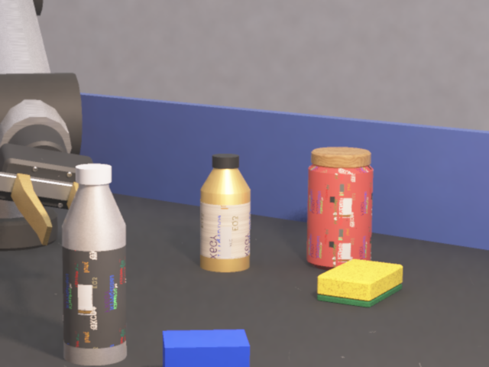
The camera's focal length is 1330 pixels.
Input: what is distance of the bottle at column 225, row 217 to the camera
(in meters) Roughly is fine. Return JSON.
Output: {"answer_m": 1.5}
Input: Based on this photo, what's the distance between the bottle at column 225, row 217 and point column 388, row 80 (meters)? Roughly is fine. Return JSON.
Output: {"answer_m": 2.9}
Input: Based on this photo, what's the distance between the sponge at column 360, row 283 and point column 279, row 180 (meters)? Roughly is fine. Return JSON.
Output: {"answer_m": 0.5}
Input: how far is it the jar at column 339, row 206 to point column 372, row 257
(in meters) Roughly is fine. Return JSON.
Output: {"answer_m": 0.1}
Input: Which has the larger distance to the camera, point column 372, row 257 or point column 388, row 80? Return JSON.
Output: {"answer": "point column 388, row 80"}
Input: What's the range from the camera to point column 284, row 30 (meters)? Roughly is fine. Return JSON.
Output: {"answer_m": 4.4}
Input: How far is the sponge at column 360, row 283 from where the picture was taken (meters)? Roughly is fine. Return JSON.
Output: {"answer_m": 1.3}
Input: distance point column 370, row 276 and point column 307, row 319
(in meters) Roughly is fine. Return JSON.
Output: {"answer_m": 0.1}
